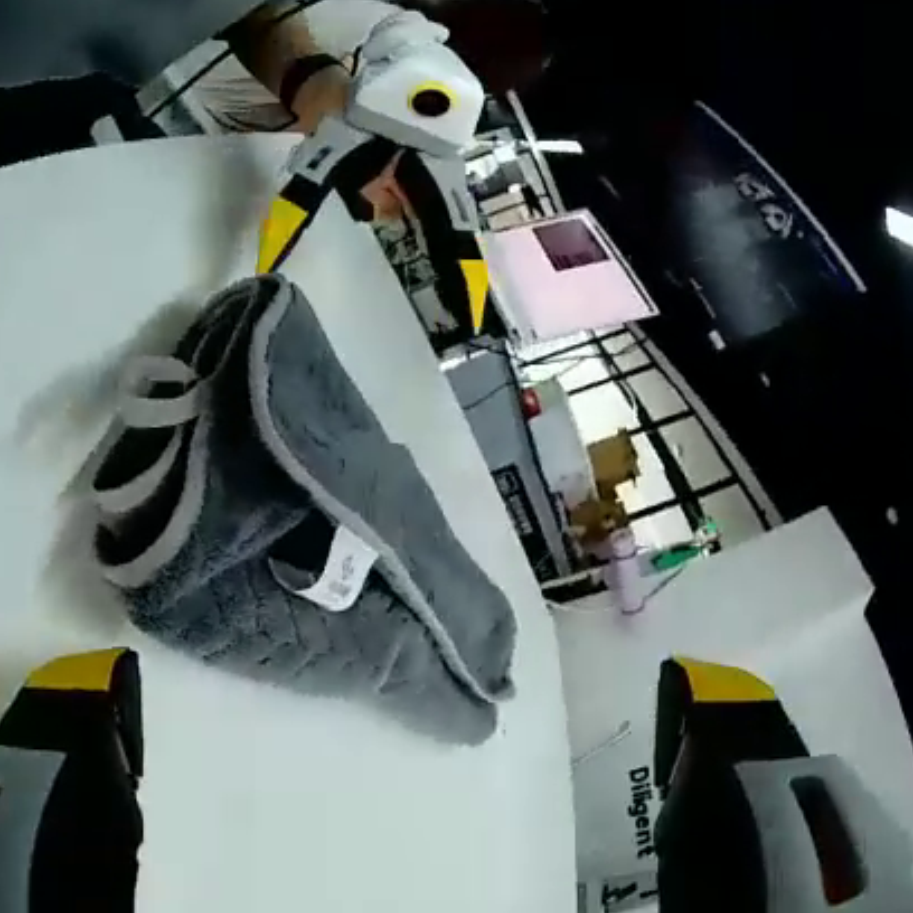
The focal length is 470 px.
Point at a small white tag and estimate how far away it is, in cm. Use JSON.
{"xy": [336, 589], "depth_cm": 16.6}
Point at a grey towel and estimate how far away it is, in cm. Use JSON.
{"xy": [247, 444], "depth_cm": 14.8}
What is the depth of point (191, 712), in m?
0.134
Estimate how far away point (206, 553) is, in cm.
12.1
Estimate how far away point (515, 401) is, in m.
2.522
